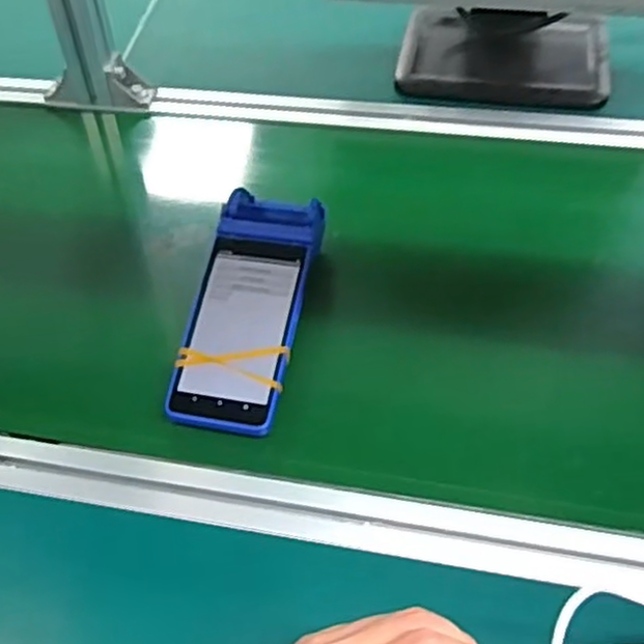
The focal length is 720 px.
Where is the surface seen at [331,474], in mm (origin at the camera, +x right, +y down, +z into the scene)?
(5, 113, 519)

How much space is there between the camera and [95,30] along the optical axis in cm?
73.4

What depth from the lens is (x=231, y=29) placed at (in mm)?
886

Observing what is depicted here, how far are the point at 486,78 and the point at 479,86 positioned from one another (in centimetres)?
1.2

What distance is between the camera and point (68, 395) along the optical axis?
54.7 centimetres

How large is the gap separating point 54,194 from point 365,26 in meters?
0.406

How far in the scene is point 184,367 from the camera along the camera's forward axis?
1.757 ft

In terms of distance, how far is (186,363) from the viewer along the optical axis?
0.537 metres

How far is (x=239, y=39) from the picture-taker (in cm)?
87.4

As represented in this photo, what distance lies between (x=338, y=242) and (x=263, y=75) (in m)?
0.265

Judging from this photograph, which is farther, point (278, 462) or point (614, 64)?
point (614, 64)

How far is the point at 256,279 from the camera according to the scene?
0.574 metres

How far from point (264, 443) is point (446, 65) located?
482 mm

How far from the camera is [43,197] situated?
651 mm

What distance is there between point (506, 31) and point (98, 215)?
18.64 inches

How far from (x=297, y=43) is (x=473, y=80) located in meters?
0.201

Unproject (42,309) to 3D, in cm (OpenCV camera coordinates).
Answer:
(-22.1, -0.8, 55.7)

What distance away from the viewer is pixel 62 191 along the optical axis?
669 millimetres

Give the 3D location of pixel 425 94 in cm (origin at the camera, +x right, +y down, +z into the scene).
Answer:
(10.1, -22.3, 80.2)

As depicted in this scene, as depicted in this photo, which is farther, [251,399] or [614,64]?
[614,64]
